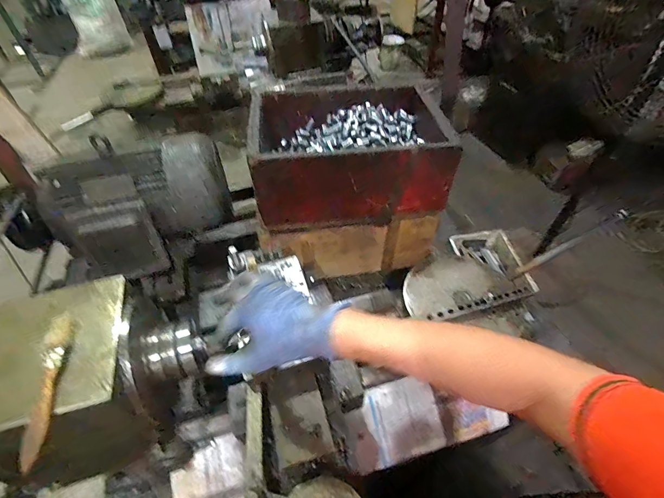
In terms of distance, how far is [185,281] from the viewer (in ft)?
2.387

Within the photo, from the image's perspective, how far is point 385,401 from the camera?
1.913 feet

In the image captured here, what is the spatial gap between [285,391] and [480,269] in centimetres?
39.3

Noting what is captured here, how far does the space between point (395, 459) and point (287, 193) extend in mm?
471

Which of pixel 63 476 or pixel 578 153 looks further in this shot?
pixel 578 153

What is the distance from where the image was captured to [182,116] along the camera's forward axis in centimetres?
135.0

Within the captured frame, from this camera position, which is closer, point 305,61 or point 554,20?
point 305,61

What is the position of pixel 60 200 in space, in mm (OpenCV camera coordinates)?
(-459, -82, 591)

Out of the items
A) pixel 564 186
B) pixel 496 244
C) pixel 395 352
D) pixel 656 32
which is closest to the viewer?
pixel 395 352

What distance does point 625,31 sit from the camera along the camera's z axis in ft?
4.322

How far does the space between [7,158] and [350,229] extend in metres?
0.749

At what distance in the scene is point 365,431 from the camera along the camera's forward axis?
564mm

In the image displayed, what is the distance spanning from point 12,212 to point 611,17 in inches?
78.87

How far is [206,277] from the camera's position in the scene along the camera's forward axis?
80.6cm

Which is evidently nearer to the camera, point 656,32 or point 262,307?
point 262,307

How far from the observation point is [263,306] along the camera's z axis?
345 millimetres

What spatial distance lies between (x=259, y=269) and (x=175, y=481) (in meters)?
0.338

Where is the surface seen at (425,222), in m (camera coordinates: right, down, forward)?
(0.188, -0.054, 0.703)

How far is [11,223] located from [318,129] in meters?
0.587

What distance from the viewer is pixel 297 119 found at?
73.6 centimetres

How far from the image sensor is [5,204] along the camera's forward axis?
0.612m

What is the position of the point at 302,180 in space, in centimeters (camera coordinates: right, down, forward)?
(-4.9, -11.5, 59.0)

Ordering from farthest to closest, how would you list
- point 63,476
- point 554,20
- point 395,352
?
point 554,20
point 63,476
point 395,352
